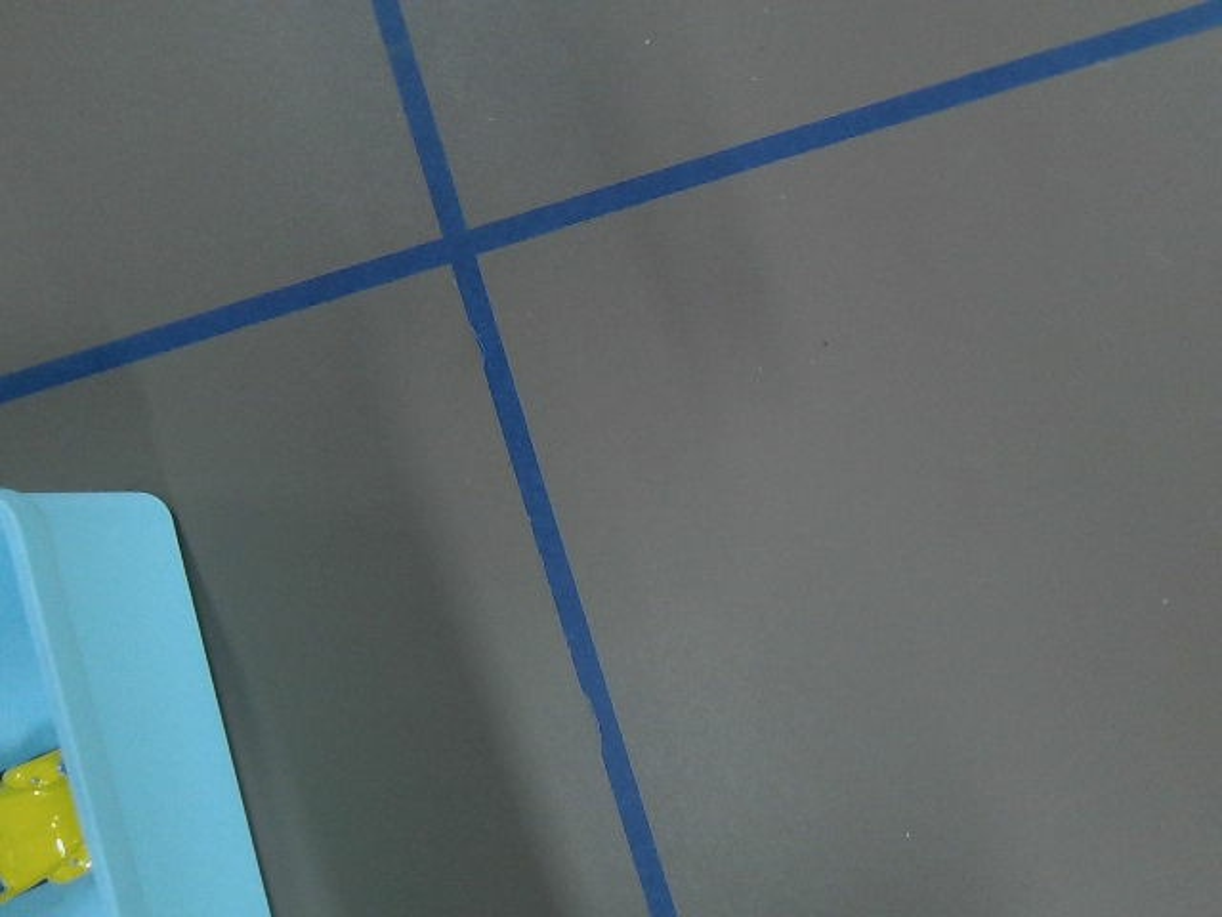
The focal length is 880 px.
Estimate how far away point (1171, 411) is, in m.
0.350
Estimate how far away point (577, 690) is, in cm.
35.5
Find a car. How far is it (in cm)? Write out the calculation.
Position in the image: (29, 841)
Edge pixels: (15, 768), (45, 881)
Apparent span = √((45 − 15)² + (881 − 768)²) = 117 px
Physical span ≈ 4.4 cm
Distance from the camera = focal length × physical span / apparent span = 880 × 4.4 / 117 = 33.1 cm
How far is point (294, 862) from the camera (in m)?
0.357
